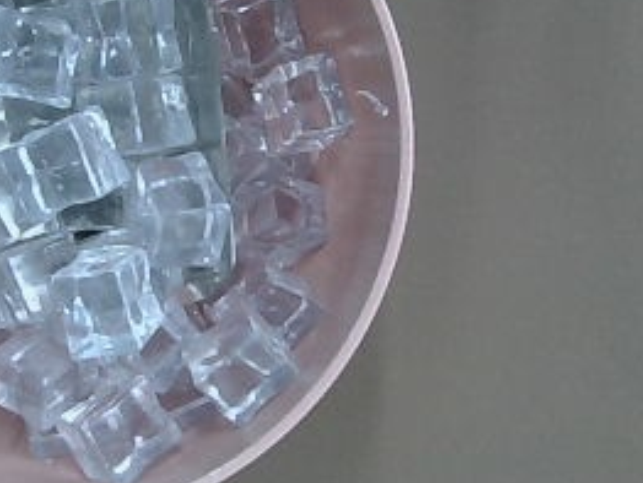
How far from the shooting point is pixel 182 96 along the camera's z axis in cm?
30.4

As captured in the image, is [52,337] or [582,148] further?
[582,148]

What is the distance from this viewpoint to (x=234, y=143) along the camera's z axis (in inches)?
12.95

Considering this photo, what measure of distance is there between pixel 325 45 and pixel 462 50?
0.075 metres

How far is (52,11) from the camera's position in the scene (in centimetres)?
30.2

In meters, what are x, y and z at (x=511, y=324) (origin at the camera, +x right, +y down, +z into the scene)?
(0.064, 0.028, 0.392)

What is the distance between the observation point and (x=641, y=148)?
0.398 metres

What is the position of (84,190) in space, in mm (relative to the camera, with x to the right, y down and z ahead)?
(-62, -14, 295)

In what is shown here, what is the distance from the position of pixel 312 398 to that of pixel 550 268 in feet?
0.432

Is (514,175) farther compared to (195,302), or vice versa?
(514,175)

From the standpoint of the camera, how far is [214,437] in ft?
1.023

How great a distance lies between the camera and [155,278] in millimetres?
304

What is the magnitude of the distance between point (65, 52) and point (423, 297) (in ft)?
0.507

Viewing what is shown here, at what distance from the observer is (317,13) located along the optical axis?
0.332m

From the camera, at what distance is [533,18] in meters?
0.397

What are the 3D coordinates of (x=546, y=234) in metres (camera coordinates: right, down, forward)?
(0.076, -0.003, 0.394)

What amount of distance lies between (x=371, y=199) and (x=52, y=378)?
0.101m

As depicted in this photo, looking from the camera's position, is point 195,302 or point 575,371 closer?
point 195,302

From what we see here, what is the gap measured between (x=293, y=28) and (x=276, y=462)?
14.6cm

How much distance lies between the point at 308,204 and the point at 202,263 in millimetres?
54

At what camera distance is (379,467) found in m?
0.387
